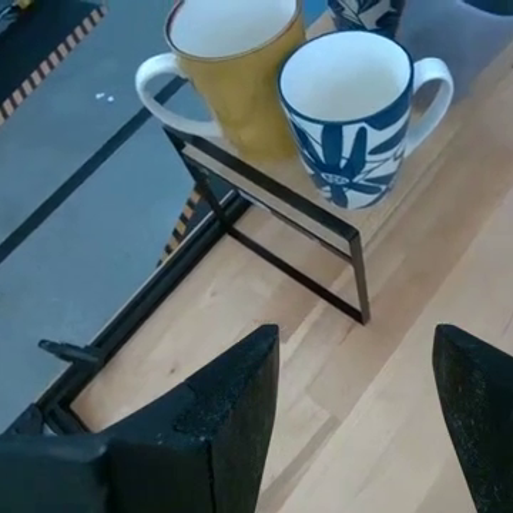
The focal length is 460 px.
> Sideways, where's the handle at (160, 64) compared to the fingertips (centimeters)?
About 11.9 centimeters to the left.
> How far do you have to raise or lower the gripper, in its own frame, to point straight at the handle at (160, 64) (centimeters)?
In the gripper's own frame, the vertical correction needed to align with the handle at (160, 64) is 7.5 centimeters up.
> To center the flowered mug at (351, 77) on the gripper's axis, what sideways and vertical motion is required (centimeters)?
It's 1.3 centimeters to the right and 6.5 centimeters up.
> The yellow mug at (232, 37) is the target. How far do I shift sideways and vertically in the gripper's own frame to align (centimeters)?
To line the gripper up with the yellow mug at (232, 37) in its own frame, it should move 6.5 centimeters to the left and 9.2 centimeters up.
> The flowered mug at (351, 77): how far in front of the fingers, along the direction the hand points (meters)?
Roughly 0.211 meters ahead of the tips.
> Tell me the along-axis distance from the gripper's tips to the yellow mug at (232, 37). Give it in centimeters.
25.2 centimeters more.
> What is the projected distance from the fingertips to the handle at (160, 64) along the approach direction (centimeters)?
About 25.8 centimeters.
